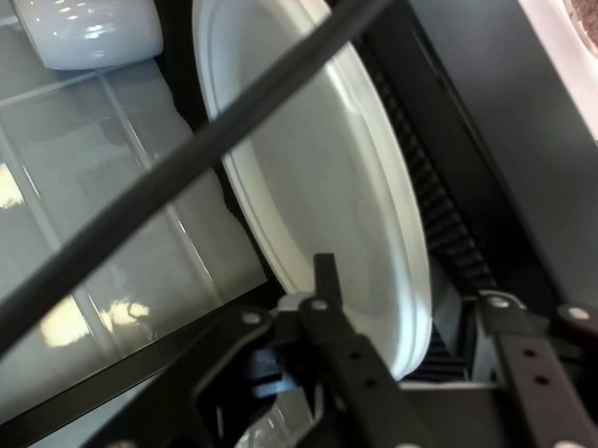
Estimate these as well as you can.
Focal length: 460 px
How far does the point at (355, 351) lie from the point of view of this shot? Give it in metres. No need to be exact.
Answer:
roughly 0.10 metres
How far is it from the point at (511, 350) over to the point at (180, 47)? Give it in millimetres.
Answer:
roughly 371 millimetres
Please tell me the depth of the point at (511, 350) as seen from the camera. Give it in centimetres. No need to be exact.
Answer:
roughly 10 centimetres
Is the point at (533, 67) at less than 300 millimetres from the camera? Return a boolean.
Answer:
true
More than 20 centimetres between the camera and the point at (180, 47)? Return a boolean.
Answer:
true
